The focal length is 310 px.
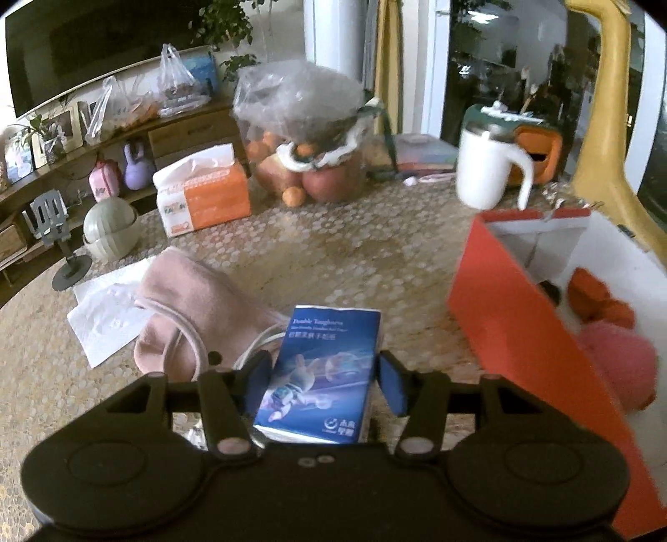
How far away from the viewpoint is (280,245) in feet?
1.263

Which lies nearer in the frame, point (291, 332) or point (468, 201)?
point (291, 332)

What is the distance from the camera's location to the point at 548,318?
15.6 centimetres

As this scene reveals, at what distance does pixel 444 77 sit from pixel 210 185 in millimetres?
1503

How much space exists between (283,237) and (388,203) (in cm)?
17.6

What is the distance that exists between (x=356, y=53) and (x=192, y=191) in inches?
57.03

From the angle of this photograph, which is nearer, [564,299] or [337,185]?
[564,299]

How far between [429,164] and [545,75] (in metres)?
3.510

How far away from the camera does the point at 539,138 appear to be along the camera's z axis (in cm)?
44.4

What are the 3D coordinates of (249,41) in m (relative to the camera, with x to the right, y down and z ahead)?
(-0.394, -1.223, 1.175)

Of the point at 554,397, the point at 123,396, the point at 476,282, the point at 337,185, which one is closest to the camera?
the point at 123,396

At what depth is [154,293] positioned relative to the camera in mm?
230

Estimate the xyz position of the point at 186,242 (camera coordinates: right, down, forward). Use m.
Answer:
(-0.197, -0.057, 0.398)

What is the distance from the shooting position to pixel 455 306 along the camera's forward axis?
0.285 m

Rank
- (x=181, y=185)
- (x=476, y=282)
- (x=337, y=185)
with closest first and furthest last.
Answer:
1. (x=476, y=282)
2. (x=181, y=185)
3. (x=337, y=185)

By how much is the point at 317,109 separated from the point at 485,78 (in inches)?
111.94

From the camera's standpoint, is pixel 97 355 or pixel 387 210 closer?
pixel 97 355

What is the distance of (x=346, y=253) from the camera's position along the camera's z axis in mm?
371

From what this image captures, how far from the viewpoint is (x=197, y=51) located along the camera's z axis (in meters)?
1.186

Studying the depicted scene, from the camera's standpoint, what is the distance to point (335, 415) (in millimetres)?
119

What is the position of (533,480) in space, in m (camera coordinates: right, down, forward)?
(0.042, 0.040, 0.043)

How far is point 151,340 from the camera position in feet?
0.842

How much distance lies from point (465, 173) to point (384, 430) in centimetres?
40.2
